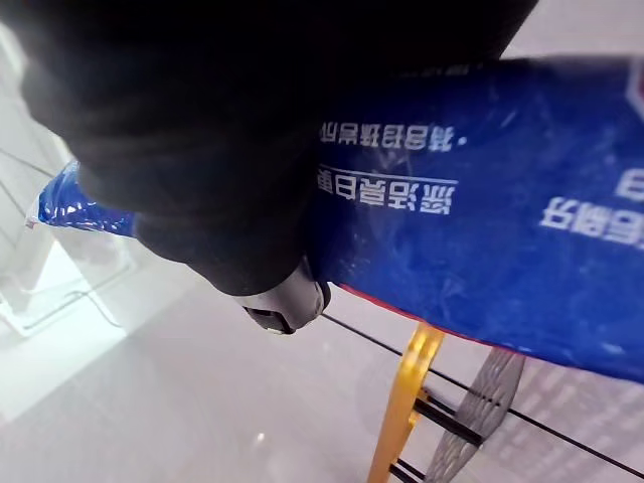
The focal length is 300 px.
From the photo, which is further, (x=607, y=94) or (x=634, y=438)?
(x=634, y=438)

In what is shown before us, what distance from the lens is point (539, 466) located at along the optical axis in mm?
292

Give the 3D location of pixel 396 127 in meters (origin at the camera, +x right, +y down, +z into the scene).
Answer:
(0.017, -0.025, 0.061)

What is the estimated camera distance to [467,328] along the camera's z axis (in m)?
0.071

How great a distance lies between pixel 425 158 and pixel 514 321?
3.9cm

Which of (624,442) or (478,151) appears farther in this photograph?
(624,442)

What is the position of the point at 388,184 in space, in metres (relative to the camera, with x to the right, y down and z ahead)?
(0.016, -0.015, 0.067)

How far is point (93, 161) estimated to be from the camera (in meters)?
0.049

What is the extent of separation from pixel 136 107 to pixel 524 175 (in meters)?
0.063

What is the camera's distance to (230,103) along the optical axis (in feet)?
0.147

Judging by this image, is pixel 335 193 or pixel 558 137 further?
pixel 335 193

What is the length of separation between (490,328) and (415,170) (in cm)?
3.9

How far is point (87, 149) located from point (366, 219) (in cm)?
5.6

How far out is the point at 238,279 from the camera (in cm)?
7.1

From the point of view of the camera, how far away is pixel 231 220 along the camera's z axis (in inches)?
2.32

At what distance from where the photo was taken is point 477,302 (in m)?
0.067

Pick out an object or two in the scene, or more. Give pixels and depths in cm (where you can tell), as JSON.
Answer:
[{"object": "blue toothpaste tube", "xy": [483, 231], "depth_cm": 6.0}, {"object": "gold rail", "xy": [410, 400]}]

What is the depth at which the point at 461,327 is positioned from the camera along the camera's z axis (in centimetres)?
7.1
